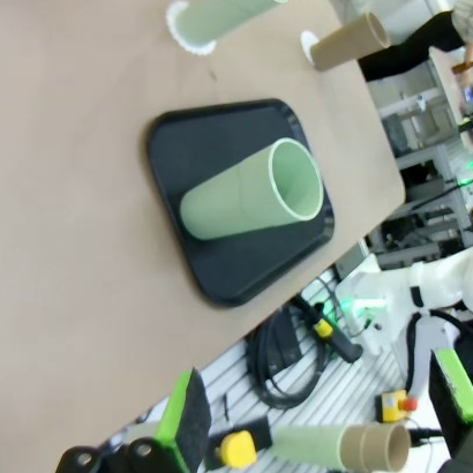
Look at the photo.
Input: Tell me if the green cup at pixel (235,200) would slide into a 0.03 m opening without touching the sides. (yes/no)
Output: No
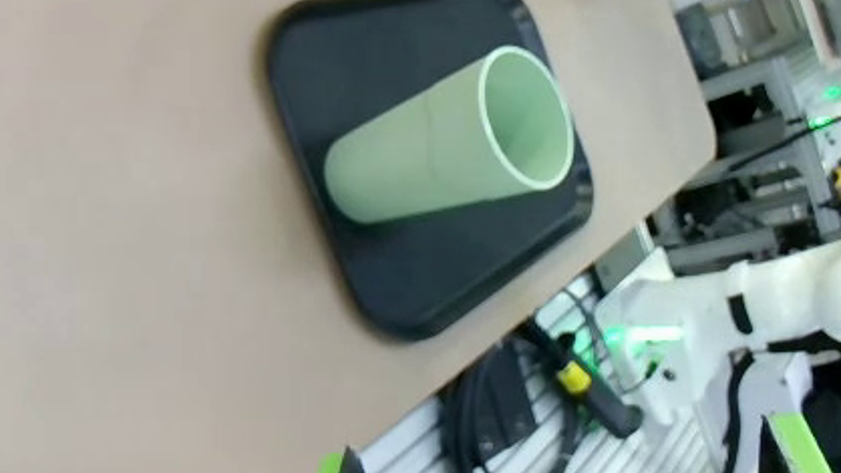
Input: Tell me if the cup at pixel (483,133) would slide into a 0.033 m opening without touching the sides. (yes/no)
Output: No
